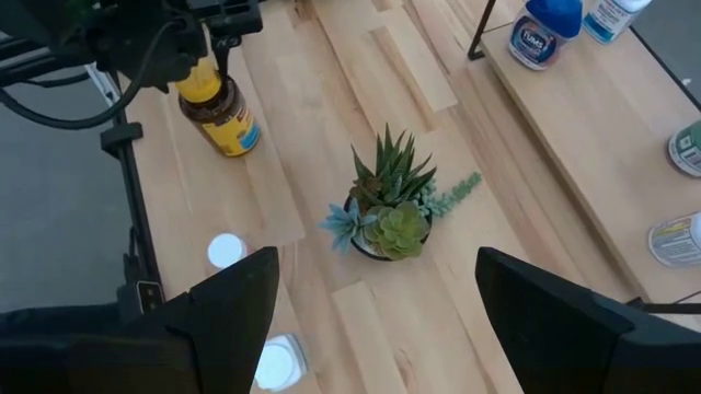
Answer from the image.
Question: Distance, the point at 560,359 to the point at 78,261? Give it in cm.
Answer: 163.4

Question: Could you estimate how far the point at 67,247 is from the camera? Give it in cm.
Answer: 132.8

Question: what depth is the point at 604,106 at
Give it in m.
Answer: 0.458

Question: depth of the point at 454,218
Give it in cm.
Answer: 46.7

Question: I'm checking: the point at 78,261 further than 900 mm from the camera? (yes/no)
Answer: yes

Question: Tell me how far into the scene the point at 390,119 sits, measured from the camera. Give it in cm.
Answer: 51.9

